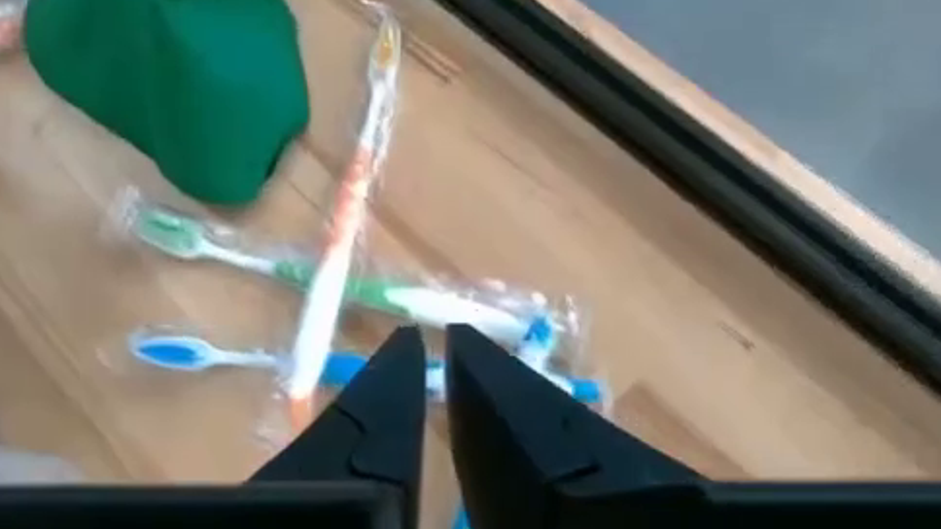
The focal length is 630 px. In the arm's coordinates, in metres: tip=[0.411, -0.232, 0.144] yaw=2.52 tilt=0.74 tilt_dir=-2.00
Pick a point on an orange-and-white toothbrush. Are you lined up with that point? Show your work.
Orange-and-white toothbrush: pixel (345, 222)
Spot straight below the gripper: (474, 418)
Gap right in the picture ≈ -0.048 m
Gap up in the picture ≈ 0.077 m
Picture right, in the arm's axes = (cos(yaw), sin(yaw)) = (cos(2.52), sin(2.52)) = (-0.813, 0.582)
Picture up, in the arm's axes = (-sin(yaw), cos(yaw)) = (-0.582, -0.813)
Move = gap right × picture right + gap up × picture up = -0.048 × (-0.813, 0.582) + 0.077 × (-0.582, -0.813) = (-0.006, -0.091) m
New position = tip + move = (0.411, -0.232) + (-0.006, -0.091) = (0.405, -0.323) m
Length of the move = √((-0.006)² + (-0.091)²) = 0.091 m
Lined up (within 0.02 m)? 0.091 ≥ 0.02, so no
